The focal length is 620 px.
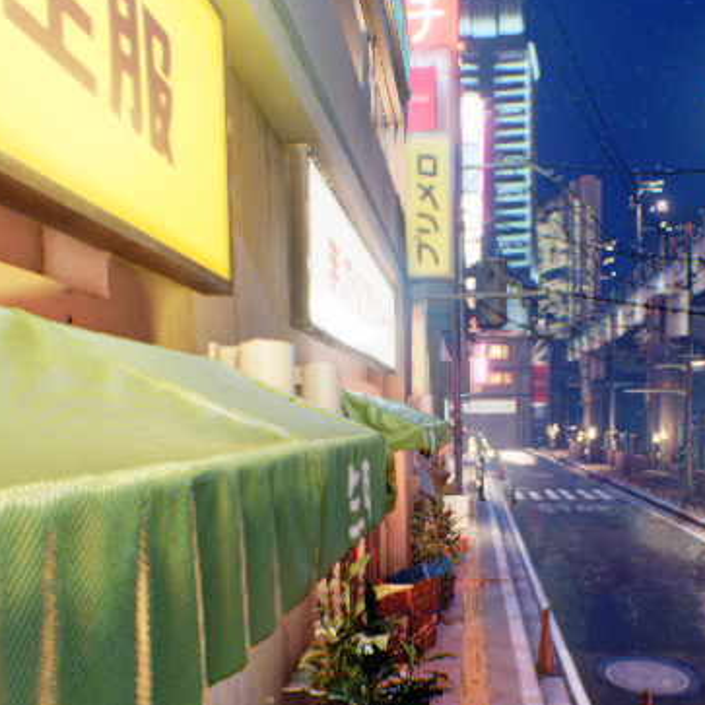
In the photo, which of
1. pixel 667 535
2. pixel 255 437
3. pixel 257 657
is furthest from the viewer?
pixel 667 535

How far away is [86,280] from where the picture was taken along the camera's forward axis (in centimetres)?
261

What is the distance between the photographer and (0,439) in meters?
1.07

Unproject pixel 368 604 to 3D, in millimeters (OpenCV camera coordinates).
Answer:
(119, 1922, 4471)

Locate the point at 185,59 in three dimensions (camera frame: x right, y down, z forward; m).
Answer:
(-0.71, -1.24, 3.06)

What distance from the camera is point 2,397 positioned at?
1270mm

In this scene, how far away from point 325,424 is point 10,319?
4.02 feet

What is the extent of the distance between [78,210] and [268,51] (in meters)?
2.22

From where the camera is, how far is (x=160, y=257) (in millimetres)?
2674

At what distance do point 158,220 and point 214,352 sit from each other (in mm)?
939

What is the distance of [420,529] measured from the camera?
35.9 ft

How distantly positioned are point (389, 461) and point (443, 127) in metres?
46.7

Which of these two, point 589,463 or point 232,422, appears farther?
point 589,463

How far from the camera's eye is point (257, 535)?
108cm

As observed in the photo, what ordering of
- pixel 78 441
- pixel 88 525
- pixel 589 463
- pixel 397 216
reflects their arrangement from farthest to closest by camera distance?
pixel 589 463
pixel 397 216
pixel 78 441
pixel 88 525

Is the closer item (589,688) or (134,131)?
(134,131)

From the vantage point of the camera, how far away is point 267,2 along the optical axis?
3.89m

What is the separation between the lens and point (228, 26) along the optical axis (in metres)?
3.75

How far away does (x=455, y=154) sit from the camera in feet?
53.7

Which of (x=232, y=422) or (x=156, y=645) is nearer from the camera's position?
(x=156, y=645)

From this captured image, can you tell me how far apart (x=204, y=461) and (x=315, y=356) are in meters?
5.85

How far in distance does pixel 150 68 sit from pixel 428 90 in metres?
46.3

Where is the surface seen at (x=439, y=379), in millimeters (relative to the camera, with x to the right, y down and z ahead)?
(3315, 1131, 23063)
